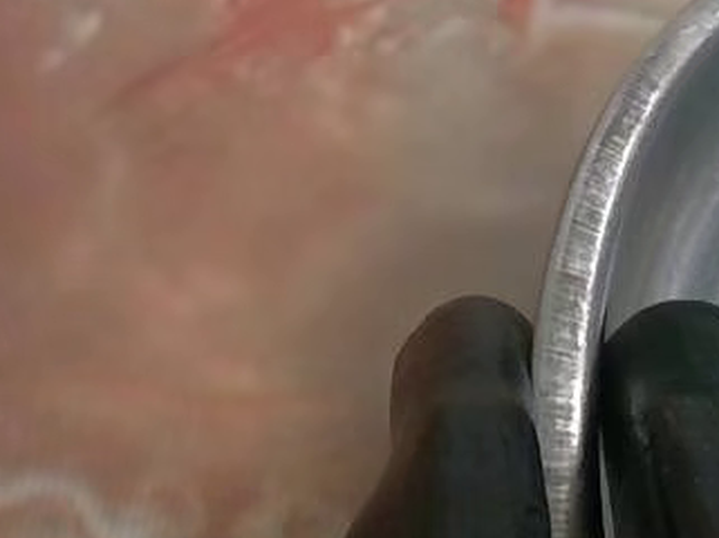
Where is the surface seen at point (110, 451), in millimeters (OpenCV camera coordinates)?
(-34, 26, 132)

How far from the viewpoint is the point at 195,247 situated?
0.151 metres

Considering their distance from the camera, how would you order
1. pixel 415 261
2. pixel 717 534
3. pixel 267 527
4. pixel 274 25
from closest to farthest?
pixel 717 534 < pixel 267 527 < pixel 415 261 < pixel 274 25

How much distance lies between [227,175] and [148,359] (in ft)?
0.116

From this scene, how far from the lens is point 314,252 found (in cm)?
15.0

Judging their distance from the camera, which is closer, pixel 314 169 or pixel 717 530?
pixel 717 530

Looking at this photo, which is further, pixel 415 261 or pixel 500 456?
pixel 415 261

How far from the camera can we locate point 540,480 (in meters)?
0.069

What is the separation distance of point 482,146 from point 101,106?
0.067 metres

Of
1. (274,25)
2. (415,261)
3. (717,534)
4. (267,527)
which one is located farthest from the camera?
(274,25)

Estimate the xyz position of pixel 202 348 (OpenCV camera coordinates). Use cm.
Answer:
(-2.3, 1.2, 14.1)

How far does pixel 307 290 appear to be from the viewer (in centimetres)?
14.6

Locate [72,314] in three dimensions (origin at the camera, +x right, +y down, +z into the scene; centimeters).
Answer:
(-4.2, 0.7, 14.6)

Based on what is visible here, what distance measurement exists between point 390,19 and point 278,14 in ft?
0.070

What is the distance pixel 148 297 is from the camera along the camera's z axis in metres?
0.147

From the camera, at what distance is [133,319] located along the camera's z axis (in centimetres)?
14.5

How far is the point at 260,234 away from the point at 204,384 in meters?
0.027

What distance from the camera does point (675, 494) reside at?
6.4 centimetres

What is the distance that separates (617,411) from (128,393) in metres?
0.081

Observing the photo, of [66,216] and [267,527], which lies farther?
[66,216]

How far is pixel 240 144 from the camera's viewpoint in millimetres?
163

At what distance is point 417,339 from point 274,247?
2.35 inches

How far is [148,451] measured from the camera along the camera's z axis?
13.2cm
